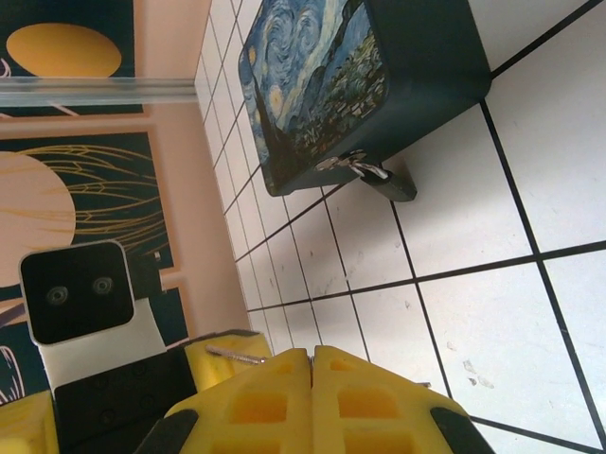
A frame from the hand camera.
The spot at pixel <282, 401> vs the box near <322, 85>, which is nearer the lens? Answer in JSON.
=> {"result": "spot at pixel <282, 401>"}
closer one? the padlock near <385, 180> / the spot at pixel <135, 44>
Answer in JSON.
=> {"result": "padlock near <385, 180>"}
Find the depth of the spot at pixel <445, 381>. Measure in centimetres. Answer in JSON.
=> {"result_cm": 27.3}
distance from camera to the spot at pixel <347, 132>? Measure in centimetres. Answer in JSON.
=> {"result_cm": 20.4}
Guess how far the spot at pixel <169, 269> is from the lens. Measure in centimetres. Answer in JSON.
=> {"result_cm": 76.5}
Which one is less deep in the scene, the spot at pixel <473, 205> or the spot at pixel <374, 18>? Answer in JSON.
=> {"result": "spot at pixel <374, 18>"}
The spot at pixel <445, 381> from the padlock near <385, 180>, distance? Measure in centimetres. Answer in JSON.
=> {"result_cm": 15.4}
